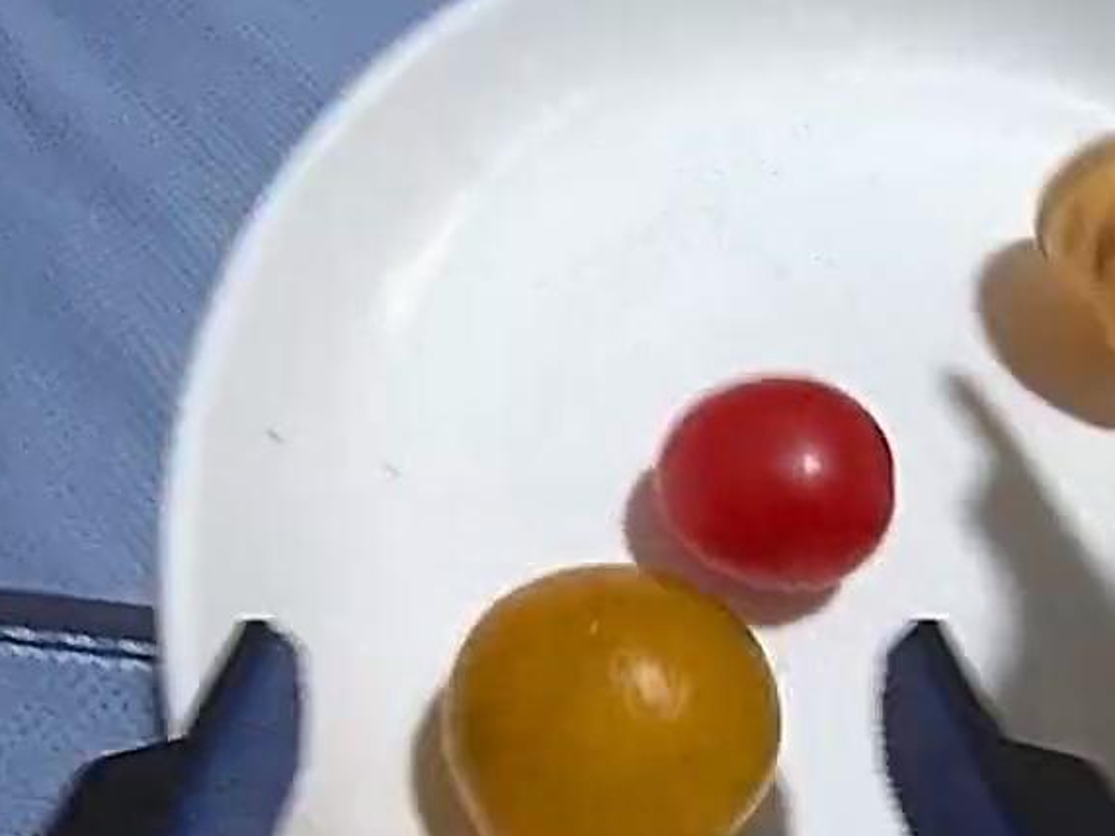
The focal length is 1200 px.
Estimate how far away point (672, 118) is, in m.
0.206
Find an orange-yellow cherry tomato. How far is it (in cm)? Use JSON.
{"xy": [610, 760], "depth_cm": 11.8}
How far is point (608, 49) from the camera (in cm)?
20.1
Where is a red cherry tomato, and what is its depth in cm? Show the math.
Pixel: (776, 481)
Edge pixels: (647, 490), (895, 490)
Span in the image = 895 - 647 = 248 px
True span: about 3.3 cm
Distance from the camera = focal length * true span / span in the image = 1200 * 3.3 / 248 = 16.0 cm
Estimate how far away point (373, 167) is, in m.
0.171
